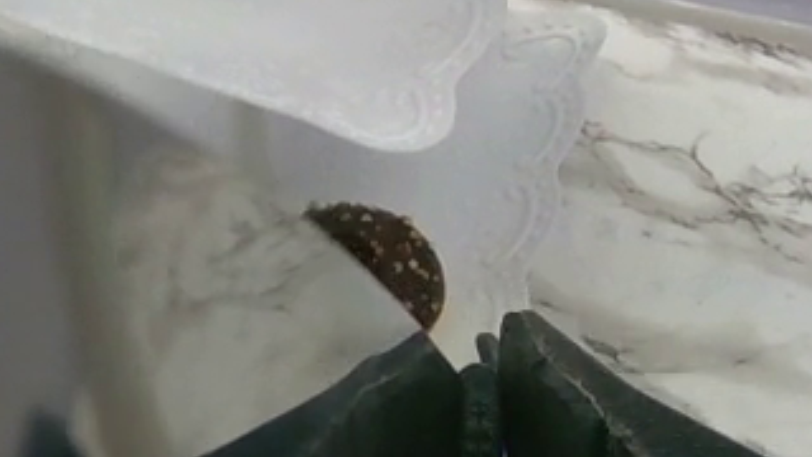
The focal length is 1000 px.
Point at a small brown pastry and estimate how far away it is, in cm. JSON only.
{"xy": [384, 239], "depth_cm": 34.4}
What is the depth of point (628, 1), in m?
0.49
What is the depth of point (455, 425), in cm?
12.2
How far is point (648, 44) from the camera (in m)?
0.47
